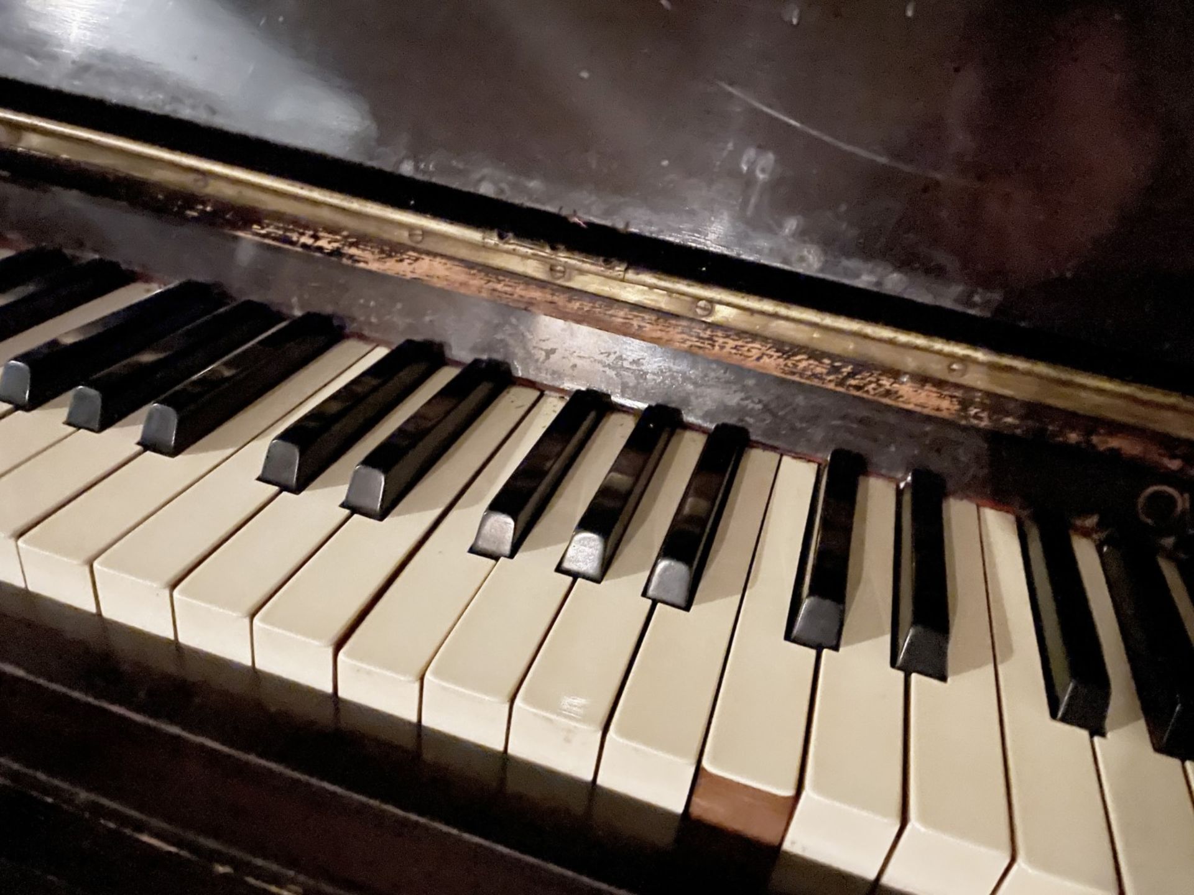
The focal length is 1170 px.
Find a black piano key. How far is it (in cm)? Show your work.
Pixel: (167, 364)
Edge pixels: (67, 419), (272, 309)
Apparent size = √((272 - 67)² + (419 - 309)²) = 233 px
True size ≈ 8.1 cm
Depth = focal length · true size / apparent size = 1170 · 8.1 / 233 = 40.7 cm
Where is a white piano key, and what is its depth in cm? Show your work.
Pixel: (857, 714)
Edge pixels: (843, 867), (879, 481)
Apparent size = √((879 - 843)² + (867 - 481)²) = 388 px
True size ≈ 10.6 cm
Depth = focal length · true size / apparent size = 1170 · 10.6 / 388 = 32.0 cm
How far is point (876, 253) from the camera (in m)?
0.387
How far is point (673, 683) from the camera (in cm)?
32.3
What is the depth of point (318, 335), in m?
0.442
